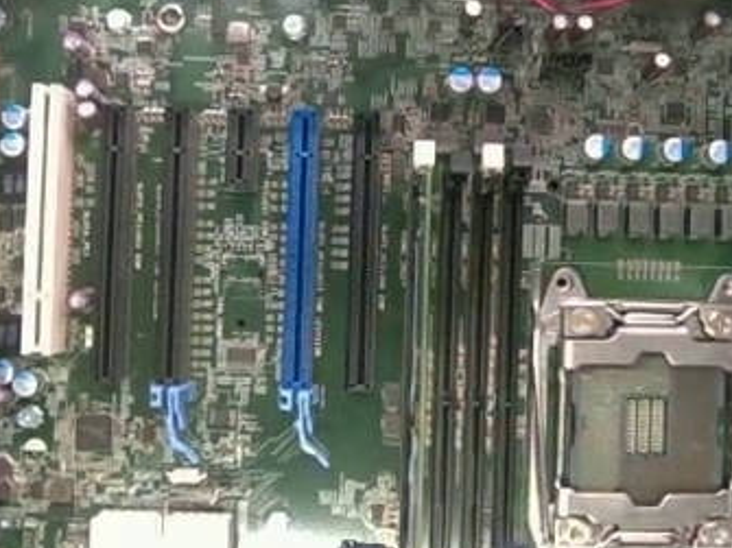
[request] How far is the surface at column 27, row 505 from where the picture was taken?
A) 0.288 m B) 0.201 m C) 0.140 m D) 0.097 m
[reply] A
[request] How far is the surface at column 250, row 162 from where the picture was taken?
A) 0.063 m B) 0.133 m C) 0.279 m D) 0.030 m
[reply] C
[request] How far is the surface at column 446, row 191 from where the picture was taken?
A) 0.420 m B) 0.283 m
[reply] B
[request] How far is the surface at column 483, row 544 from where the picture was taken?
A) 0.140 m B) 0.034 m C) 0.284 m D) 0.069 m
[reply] C
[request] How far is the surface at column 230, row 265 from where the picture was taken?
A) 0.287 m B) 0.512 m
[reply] A
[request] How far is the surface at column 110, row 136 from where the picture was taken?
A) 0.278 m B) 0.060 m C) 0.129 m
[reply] A
